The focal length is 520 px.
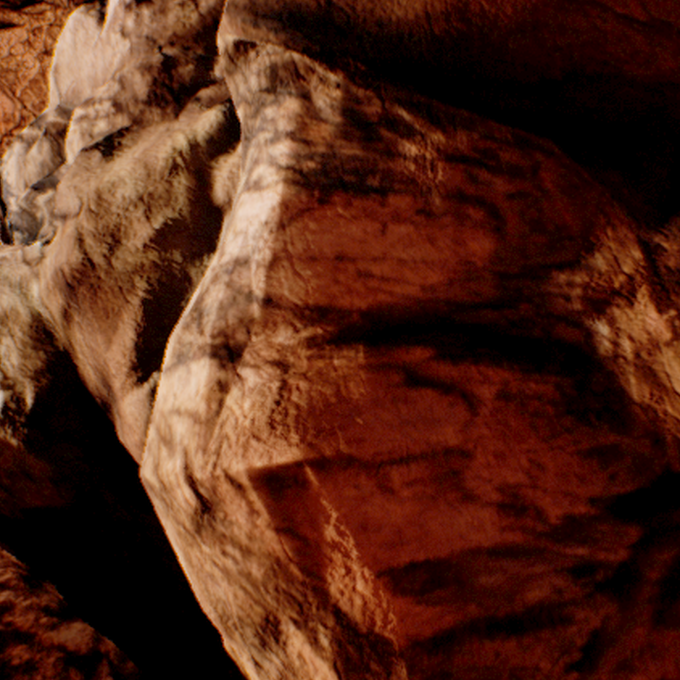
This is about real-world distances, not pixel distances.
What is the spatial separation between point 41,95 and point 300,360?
2823cm

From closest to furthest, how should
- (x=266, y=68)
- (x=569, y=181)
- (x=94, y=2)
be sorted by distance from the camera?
1. (x=569, y=181)
2. (x=266, y=68)
3. (x=94, y=2)

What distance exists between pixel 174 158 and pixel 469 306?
4190 mm

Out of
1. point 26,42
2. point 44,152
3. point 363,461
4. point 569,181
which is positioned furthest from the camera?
point 26,42

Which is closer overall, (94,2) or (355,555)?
(355,555)

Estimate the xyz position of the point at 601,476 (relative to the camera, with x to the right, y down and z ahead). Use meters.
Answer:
(2.19, 1.14, 4.03)

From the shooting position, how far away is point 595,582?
364 centimetres

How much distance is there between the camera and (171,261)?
6.24 m

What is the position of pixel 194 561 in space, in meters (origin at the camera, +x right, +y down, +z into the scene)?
(-1.07, 1.66, 3.92)

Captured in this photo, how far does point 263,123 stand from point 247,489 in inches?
136

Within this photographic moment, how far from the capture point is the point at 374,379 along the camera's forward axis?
3.81m

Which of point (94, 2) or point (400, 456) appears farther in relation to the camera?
point (94, 2)

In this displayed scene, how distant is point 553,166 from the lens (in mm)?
4931

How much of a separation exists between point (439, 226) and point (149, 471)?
10.5 ft

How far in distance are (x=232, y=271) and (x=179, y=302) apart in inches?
86.5

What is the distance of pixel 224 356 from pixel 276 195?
1.54 m

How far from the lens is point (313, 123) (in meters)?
4.98

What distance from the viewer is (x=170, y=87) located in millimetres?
7631

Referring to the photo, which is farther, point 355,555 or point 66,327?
point 66,327

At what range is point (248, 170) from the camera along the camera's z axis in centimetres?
497

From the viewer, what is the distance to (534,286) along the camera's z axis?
4719mm

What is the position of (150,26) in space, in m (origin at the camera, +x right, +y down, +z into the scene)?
(-2.78, -4.69, 8.45)

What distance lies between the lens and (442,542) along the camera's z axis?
336cm
